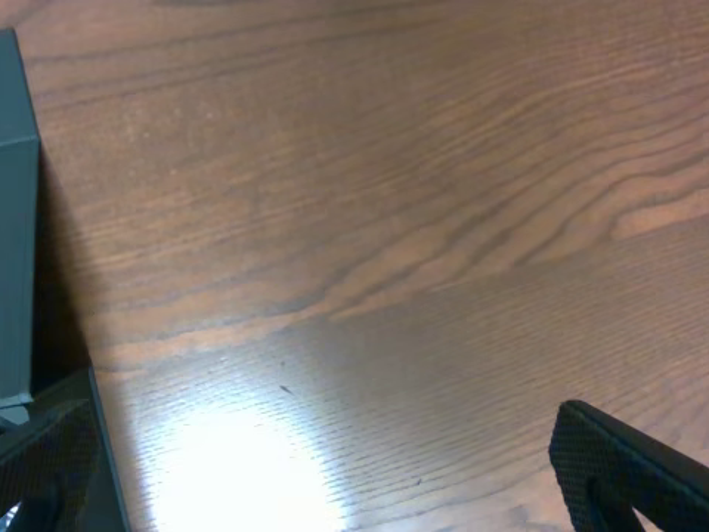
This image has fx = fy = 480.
From the viewpoint of this shot, is the spot at pixel (471, 356) under 48 cm away? Reply YES or NO. -> YES.
Give the 3D distance separating the spot at pixel (461, 110) and the spot at pixel (665, 80). In cm, please. -> 15.9
How much distance lies between the spot at pixel (297, 36) and the spot at pixel (276, 197), point to point? In cm, please. -> 11.7
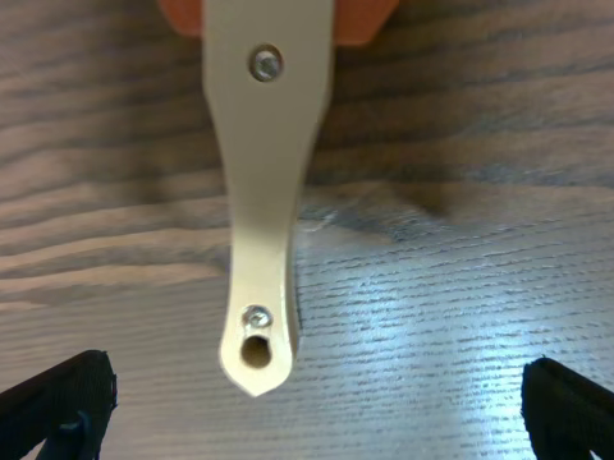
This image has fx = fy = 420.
From the viewpoint of this shot, is the spot at pixel (297, 173) under 20 cm away? Reply YES or NO. -> YES.
Give the 3D distance separating the spot at pixel (422, 422) and the spot at pixel (129, 157). In cm, please. -> 14.1
How much distance lies between the spot at pixel (297, 173) and the spot at pixel (220, 336), point to point? In cm, please. -> 7.4
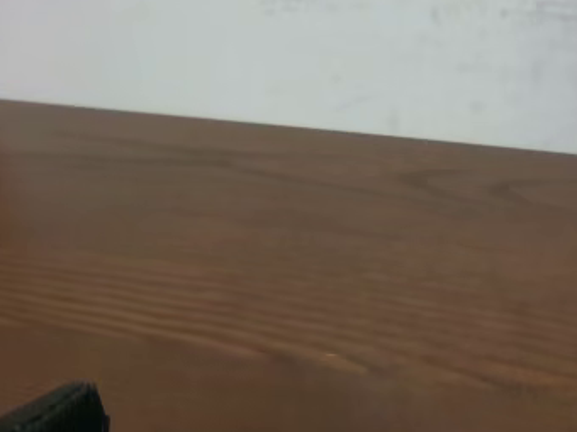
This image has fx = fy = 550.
From the viewpoint of this shot, is the spot at pixel (228, 129) under 140 cm away? Reply YES or NO. -> YES.
Give the 3D distance separating the spot at pixel (550, 343) and the spot at pixel (26, 177). In cm, please. -> 47.4
How much distance lies between the spot at pixel (228, 129) and the spot at pixel (212, 48), point to point? In cm, please. -> 8.8
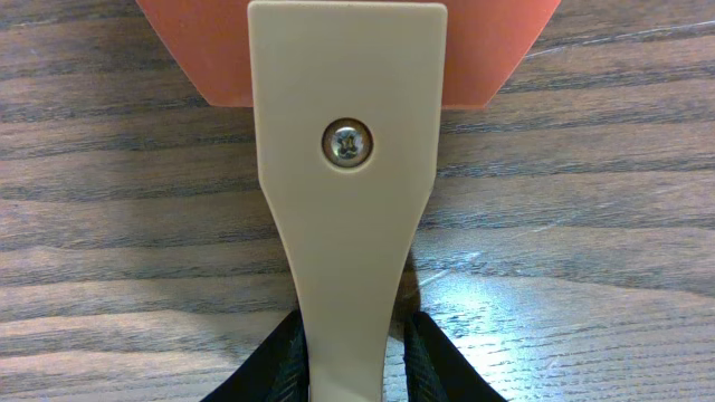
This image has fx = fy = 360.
From the viewpoint of this shot, is the spot at pixel (18, 271) under 7 cm away? Reply YES or NO. -> NO.
Give the 3D distance separating the spot at pixel (400, 60) and the spot at pixel (87, 261). In cm, please. -> 9.1
How much distance lies between the spot at pixel (625, 173) and the spot at pixel (456, 168), point to point? In cm, please. -> 4.2
